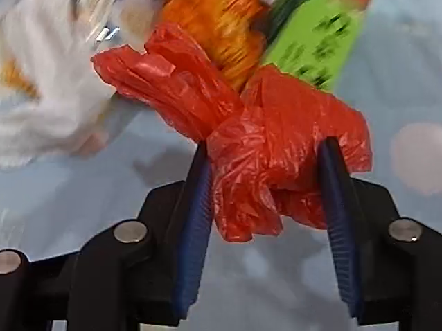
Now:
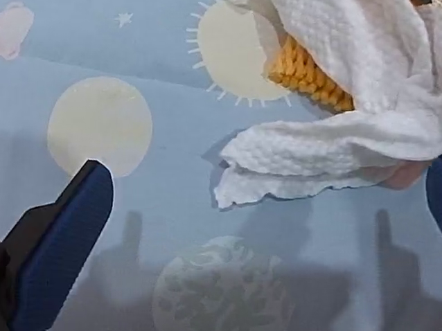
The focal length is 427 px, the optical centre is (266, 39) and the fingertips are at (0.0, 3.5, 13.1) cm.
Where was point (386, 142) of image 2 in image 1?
[50, 123]
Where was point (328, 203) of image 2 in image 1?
[41, 170]
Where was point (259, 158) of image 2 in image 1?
out of view
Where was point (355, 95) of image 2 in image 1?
[39, 92]
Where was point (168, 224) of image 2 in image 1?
out of view
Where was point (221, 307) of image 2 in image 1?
out of view
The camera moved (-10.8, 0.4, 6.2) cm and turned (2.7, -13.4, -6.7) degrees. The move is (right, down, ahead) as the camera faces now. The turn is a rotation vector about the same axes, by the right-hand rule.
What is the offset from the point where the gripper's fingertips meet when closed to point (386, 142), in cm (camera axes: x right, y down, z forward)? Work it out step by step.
Match in image 1: (50, 123)
Lens distortion: too large to triangulate
Depth by eye ≈ 14.3 cm
Right of the camera ≈ 4.2 cm
Down from the camera ≈ 3.6 cm
Offset = (right, down, depth) - fingertips = (4.2, 3.6, 14.3) - (0.0, 3.5, 13.1) = (4.2, 0.1, 1.2) cm
Between the fingers? maybe
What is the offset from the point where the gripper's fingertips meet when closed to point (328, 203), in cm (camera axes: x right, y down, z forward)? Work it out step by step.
Match in image 1: (41, 170)
Lens distortion: too large to triangulate
Depth by eye ≈ 15.8 cm
Right of the camera ≈ 2.4 cm
Down from the camera ≈ 6.5 cm
Offset = (right, down, depth) - fingertips = (2.4, 6.5, 15.8) - (0.0, 3.5, 13.1) = (2.4, 3.0, 2.7) cm
Between the fingers? no
